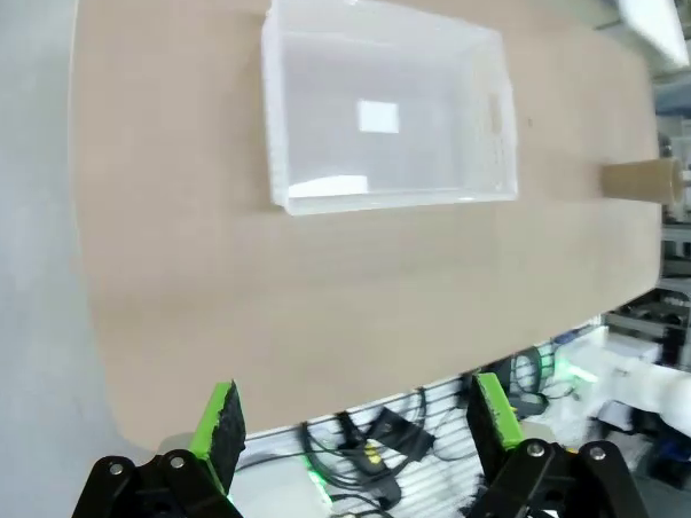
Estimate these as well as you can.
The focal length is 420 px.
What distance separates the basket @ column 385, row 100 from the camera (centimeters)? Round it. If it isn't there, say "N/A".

46 cm

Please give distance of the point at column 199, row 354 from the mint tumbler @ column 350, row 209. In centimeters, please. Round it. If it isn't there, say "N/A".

N/A

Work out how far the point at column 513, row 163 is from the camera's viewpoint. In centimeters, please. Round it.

46 cm

